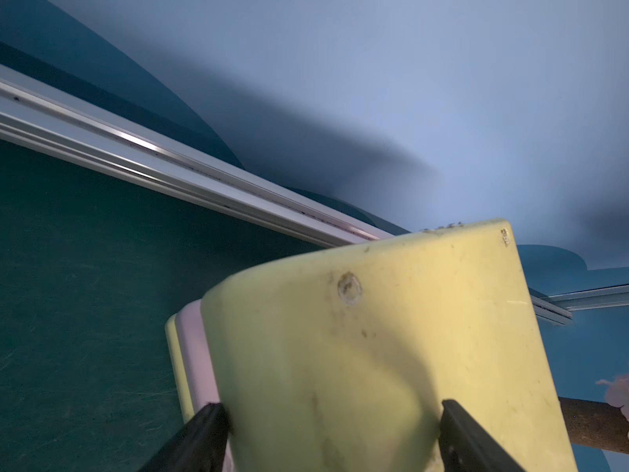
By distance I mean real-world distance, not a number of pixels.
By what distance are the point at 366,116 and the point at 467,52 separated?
78mm

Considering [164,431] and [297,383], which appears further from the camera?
[164,431]

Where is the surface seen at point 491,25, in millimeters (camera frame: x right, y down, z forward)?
(104, -115, 149)

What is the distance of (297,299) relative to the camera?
7.5 cm

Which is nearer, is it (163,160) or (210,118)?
(163,160)

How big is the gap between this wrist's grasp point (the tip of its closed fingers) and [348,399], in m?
0.021

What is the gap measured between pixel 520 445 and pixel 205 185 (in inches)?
9.29

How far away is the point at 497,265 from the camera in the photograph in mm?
143

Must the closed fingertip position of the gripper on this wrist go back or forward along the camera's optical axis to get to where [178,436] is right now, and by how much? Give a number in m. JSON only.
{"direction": "back", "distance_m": 0.017}

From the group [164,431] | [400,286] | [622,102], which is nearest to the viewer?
[400,286]

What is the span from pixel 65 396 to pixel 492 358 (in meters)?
0.287

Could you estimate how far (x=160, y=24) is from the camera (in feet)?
0.577

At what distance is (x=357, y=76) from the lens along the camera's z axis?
0.188 metres

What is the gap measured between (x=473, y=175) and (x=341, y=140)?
0.145m

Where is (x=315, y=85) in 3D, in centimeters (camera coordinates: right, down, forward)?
(0.2, -10.4, 19.8)

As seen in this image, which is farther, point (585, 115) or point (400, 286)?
point (585, 115)

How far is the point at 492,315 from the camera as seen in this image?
12.8 centimetres

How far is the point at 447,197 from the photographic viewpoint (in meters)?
0.304

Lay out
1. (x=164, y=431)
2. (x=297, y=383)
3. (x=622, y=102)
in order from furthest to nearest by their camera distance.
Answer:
(x=164, y=431)
(x=622, y=102)
(x=297, y=383)

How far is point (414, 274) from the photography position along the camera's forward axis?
0.332 feet

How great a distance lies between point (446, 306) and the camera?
10.8 centimetres

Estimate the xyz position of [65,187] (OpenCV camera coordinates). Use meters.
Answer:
(-0.204, -0.037, 0.235)

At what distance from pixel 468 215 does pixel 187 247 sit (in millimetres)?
336

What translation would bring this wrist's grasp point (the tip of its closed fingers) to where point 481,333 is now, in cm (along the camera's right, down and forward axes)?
(7.3, -0.9, 2.5)

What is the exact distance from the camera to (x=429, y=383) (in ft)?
0.300

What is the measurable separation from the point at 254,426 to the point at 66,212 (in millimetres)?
251

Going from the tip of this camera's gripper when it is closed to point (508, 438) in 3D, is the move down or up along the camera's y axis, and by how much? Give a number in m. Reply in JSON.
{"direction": "down", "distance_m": 0.034}
